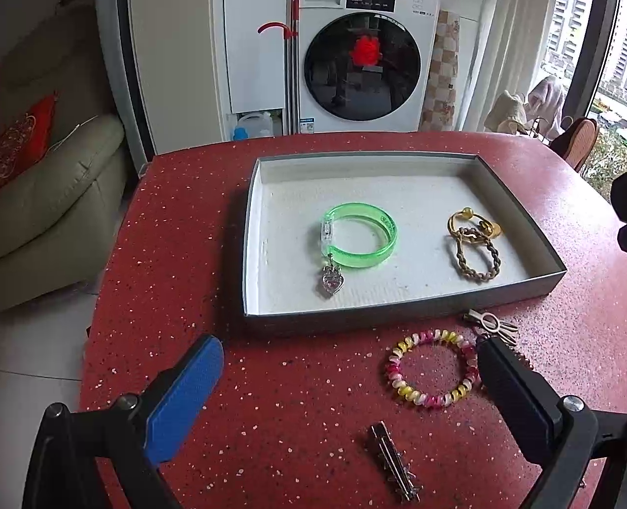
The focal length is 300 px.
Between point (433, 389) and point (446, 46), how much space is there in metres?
1.450

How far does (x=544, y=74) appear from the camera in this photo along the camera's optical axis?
2.551ft

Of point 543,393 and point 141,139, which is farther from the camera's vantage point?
point 141,139

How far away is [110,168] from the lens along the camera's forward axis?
78.3 centimetres

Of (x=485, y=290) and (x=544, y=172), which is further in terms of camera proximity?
(x=544, y=172)

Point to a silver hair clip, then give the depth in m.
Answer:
[395,462], 0.156 m

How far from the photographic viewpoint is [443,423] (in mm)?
176

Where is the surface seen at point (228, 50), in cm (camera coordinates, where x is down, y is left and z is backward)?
(-79.6, 35.9, -97.7)

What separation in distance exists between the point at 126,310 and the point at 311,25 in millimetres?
1144

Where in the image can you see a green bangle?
[363, 234]

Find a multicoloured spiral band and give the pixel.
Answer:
(432, 368)

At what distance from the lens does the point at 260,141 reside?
449mm

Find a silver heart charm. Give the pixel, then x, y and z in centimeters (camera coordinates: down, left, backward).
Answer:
(329, 283), at (2.4, -1.3, -25.4)

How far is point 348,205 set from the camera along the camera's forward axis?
304 millimetres

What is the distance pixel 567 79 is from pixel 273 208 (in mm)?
1438

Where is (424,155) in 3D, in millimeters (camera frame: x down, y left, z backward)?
(-126, -139, -355)

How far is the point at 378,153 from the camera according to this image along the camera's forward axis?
1.149ft

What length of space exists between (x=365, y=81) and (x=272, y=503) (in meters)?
1.334

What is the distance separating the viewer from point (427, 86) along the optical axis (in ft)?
3.970

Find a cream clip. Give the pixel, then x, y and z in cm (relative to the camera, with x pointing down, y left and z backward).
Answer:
(488, 322), at (5.9, -14.7, -22.3)

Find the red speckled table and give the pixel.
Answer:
(173, 307)

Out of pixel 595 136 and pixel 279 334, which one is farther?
pixel 595 136

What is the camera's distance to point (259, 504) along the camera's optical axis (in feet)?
0.475
